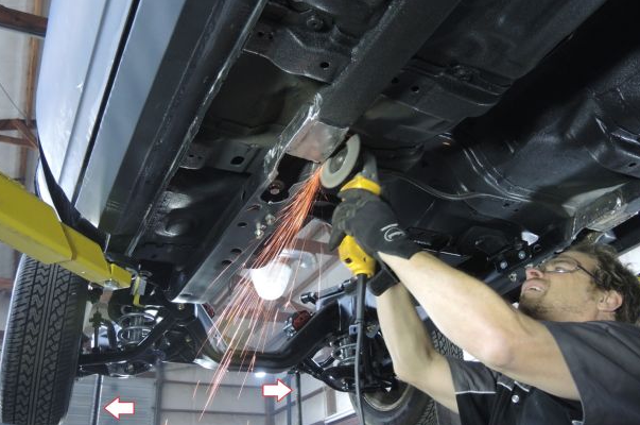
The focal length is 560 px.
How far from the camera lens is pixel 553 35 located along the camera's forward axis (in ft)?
3.65

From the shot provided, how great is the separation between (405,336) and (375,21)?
43.9 inches

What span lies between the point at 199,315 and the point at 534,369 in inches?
56.7

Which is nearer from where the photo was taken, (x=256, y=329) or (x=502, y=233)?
(x=502, y=233)

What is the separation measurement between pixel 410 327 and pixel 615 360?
0.65 m

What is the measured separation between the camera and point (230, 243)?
1718mm

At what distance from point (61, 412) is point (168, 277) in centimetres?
73

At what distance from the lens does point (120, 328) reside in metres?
2.49

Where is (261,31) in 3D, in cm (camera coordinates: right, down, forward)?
(-11, -35, 107)

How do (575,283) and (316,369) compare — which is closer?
(575,283)

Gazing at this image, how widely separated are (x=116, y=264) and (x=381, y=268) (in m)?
0.93

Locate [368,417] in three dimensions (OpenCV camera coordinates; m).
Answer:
(0.21, 0.88, 2.40)

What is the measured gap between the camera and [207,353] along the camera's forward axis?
7.66 feet

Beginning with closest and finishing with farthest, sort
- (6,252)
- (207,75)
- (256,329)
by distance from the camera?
(207,75) < (6,252) < (256,329)

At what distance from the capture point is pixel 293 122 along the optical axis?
4.21 ft

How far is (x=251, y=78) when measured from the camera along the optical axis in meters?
1.29

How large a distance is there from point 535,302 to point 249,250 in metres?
0.91

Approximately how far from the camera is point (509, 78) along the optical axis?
3.97 ft

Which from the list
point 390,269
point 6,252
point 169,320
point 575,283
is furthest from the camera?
point 6,252

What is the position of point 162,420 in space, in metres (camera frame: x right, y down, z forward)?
(-3.86, 5.10, 13.59)

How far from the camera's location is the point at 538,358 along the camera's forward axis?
130cm

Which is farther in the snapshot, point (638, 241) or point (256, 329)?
point (256, 329)

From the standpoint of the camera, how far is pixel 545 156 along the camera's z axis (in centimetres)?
162
